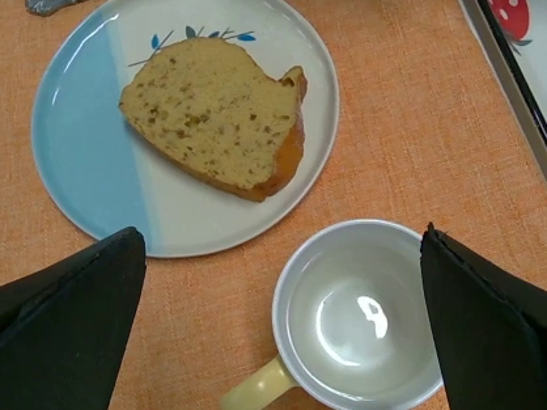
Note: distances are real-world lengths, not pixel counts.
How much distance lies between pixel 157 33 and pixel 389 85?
17.1 centimetres

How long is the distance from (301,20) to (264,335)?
216mm

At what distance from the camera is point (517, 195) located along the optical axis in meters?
0.31

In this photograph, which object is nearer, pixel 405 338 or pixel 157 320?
pixel 405 338

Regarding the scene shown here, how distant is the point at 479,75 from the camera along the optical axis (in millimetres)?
338

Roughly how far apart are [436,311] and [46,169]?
0.956ft

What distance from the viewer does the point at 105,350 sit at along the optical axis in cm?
12.2

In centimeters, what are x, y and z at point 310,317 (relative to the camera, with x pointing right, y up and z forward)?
(2.2, -6.4, 29.6)

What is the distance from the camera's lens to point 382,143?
337 mm

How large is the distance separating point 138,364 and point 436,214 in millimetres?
204

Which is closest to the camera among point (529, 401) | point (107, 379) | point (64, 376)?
point (529, 401)

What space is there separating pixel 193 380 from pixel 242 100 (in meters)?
0.17

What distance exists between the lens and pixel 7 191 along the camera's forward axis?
0.35 metres

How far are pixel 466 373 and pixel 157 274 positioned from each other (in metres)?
0.24

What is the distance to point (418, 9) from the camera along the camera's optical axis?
35.8 cm

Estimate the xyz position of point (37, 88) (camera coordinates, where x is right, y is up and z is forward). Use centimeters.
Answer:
(-16.8, 8.3, 37.2)

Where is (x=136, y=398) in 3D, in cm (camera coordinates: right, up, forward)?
(-7.9, -11.2, 30.6)

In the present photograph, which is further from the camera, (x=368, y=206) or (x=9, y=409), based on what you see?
(x=368, y=206)

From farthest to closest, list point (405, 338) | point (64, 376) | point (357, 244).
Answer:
1. point (405, 338)
2. point (357, 244)
3. point (64, 376)

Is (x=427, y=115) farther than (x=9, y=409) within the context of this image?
Yes

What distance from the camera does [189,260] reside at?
32.7 cm

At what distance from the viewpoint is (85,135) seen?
1.163 ft

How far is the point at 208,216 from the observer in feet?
1.08
